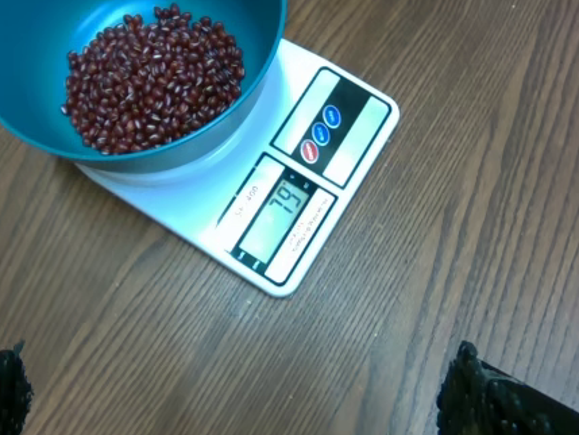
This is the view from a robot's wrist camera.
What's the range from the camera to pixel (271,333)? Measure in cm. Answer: 27.4
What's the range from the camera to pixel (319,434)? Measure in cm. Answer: 26.0
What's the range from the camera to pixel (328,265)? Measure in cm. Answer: 28.6
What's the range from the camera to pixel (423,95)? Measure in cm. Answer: 32.0
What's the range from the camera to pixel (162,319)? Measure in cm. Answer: 27.4
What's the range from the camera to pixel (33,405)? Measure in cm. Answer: 25.7
